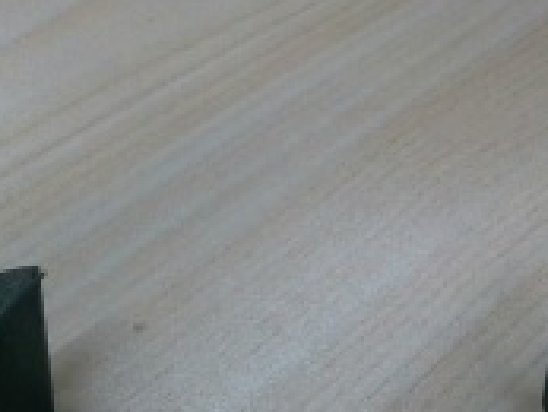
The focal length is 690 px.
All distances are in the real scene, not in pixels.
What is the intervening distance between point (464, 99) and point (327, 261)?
0.160 feet

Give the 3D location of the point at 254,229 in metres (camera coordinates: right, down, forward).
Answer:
(-0.004, 0.004, 0.126)

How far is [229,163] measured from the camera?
13.4 cm

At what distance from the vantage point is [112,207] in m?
0.127

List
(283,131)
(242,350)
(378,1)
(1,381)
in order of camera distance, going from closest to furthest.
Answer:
(1,381)
(242,350)
(283,131)
(378,1)

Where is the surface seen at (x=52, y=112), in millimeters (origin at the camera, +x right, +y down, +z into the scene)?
(-44, -19, 138)

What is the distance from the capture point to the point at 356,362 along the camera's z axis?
11.3cm

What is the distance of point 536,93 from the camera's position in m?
0.147

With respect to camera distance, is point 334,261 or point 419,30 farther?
point 419,30

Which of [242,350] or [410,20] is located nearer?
[242,350]

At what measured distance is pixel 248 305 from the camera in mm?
118

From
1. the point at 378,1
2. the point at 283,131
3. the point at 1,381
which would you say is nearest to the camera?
the point at 1,381

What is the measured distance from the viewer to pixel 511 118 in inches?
5.64

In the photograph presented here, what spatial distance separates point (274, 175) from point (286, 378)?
0.040 metres

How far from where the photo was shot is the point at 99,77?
14.3 cm

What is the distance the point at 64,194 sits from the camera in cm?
12.8

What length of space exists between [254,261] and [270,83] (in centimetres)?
4.2

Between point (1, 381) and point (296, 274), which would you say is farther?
point (296, 274)

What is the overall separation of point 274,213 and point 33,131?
5.0 centimetres

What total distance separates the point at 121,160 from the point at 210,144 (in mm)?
17

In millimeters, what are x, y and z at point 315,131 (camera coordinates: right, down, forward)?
(8, -15, 139)

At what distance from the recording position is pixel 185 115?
13.9 cm
